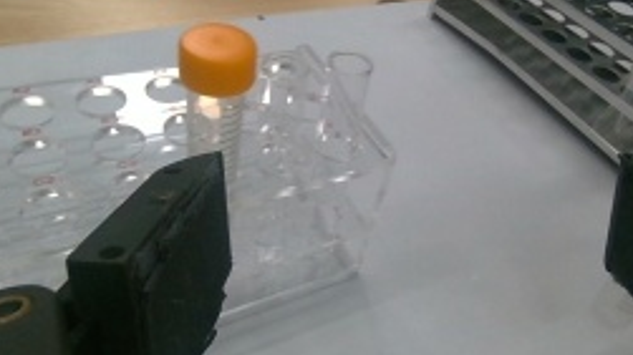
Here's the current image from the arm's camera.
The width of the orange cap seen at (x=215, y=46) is 19 mm.
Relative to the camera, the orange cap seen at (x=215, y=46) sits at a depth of 144 mm.
